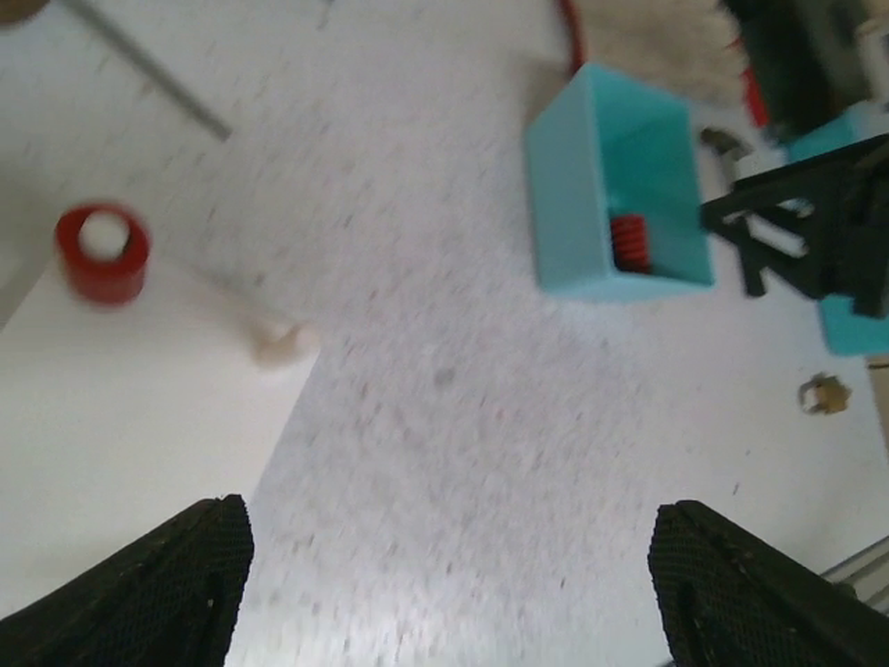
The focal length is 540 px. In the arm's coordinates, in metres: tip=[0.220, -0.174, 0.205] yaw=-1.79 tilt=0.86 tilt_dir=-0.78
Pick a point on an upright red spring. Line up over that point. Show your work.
Upright red spring: pixel (102, 253)
Going straight down, the gripper lands at: (242, 498)
Error right in the picture ≈ -0.068 m
Error up in the picture ≈ 0.085 m
Picture right, in the arm's axes = (cos(yaw), sin(yaw)) = (cos(-1.79), sin(-1.79)) = (-0.217, -0.976)
Picture up, in the arm's axes = (-sin(yaw), cos(yaw)) = (0.976, -0.217)
Move = error right · picture right + error up · picture up = -0.068 · (-0.217, -0.976) + 0.085 · (0.976, -0.217) = (0.098, 0.048) m
New position = tip + move = (0.220, -0.174) + (0.098, 0.048) = (0.318, -0.126) m
Length of the move = √(0.098² + 0.048²) = 0.109 m
Lined up before the move (within 0.02 m)? 0.109 ≥ 0.02, so no
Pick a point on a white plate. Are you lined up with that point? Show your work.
White plate: pixel (97, 445)
Going straight down, the gripper lands at: (242, 498)
Error right in the picture ≈ -0.062 m
Error up in the picture ≈ 0.022 m
Picture right, in the arm's axes = (cos(yaw), sin(yaw)) = (cos(-1.79), sin(-1.79)) = (-0.217, -0.976)
Picture up, in the arm's axes = (-sin(yaw), cos(yaw)) = (0.976, -0.217)
Move = error right · picture right + error up · picture up = -0.062 · (-0.217, -0.976) + 0.022 · (0.976, -0.217) = (0.035, 0.056) m
New position = tip + move = (0.220, -0.174) + (0.035, 0.056) = (0.255, -0.118) m
Length of the move = √(0.035² + 0.056²) = 0.066 m
Lined up (within 0.02 m)? 0.066 ≥ 0.02, so no
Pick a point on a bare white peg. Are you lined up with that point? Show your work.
Bare white peg: pixel (306, 339)
Going straight down, the gripper lands at: (242, 498)
Error right in the picture ≈ 0.005 m
Error up in the picture ≈ 0.063 m
Picture right, in the arm's axes = (cos(yaw), sin(yaw)) = (cos(-1.79), sin(-1.79)) = (-0.217, -0.976)
Picture up, in the arm's axes = (-sin(yaw), cos(yaw)) = (0.976, -0.217)
Move = error right · picture right + error up · picture up = 0.005 · (-0.217, -0.976) + 0.063 · (0.976, -0.217) = (0.060, -0.019) m
New position = tip + move = (0.220, -0.174) + (0.060, -0.019) = (0.280, -0.193) m
Length of the move = √(0.060² + (-0.019)²) = 0.063 m
Lined up (within 0.02 m)? 0.063 ≥ 0.02, so no
